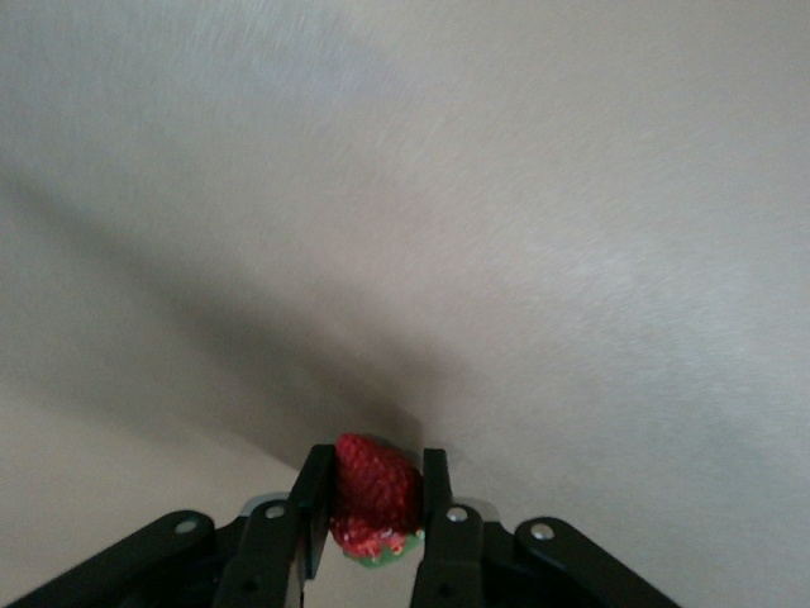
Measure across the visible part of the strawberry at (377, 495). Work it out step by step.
True size ≈ 3.4 cm
Edge pixels: (374, 561), (380, 444)
Apparent size = √((380 − 374)² + (561 − 444)²) = 117 px
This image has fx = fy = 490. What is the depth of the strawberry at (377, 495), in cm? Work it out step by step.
Distance = focal length × true size / apparent size = 490 × 3.4 / 117 = 14.2 cm
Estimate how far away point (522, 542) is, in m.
0.11
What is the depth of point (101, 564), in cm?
9.6
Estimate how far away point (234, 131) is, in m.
0.14
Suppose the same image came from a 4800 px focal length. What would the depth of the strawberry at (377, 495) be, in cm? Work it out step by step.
Distance = focal length × true size / apparent size = 4800 × 3.4 / 117 = 139.5 cm
